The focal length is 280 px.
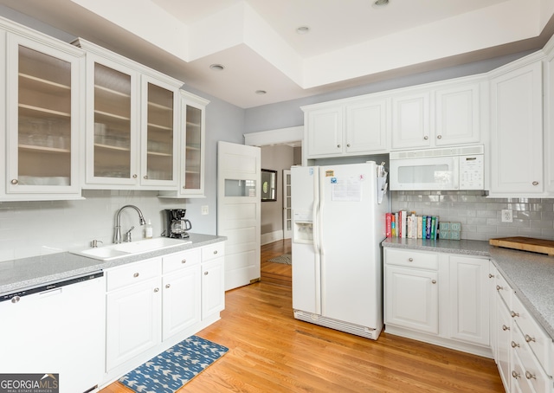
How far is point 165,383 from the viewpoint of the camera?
2.04 m

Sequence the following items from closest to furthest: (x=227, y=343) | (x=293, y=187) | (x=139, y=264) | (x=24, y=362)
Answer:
(x=24, y=362) < (x=139, y=264) < (x=227, y=343) < (x=293, y=187)

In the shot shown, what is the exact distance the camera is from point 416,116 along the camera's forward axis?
2.80m

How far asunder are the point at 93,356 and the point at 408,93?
348cm

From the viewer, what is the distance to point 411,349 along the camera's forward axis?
2492mm

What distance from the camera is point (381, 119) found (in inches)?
117

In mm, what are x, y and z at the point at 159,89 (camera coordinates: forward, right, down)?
(2688, -1136, -1035)

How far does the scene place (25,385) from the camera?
158cm

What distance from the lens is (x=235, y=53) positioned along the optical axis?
2.63 metres

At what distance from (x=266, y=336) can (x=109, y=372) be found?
1.32m

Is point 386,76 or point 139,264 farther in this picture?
point 386,76

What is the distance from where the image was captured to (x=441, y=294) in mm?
2473

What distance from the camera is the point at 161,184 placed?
2738 millimetres

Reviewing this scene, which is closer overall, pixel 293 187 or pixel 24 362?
pixel 24 362

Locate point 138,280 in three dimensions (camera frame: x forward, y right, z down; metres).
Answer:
(2.19, -1.10, 0.67)

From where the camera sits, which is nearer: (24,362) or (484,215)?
(24,362)

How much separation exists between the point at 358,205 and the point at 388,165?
0.89m

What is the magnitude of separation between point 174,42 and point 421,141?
2.61 meters

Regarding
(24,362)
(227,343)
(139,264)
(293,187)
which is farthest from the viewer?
(293,187)

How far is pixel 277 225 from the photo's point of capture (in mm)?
7480

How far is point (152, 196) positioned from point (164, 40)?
5.06ft

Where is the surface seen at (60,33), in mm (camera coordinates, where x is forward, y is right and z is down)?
(2303, -1799, -1354)

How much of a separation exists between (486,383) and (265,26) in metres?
3.50
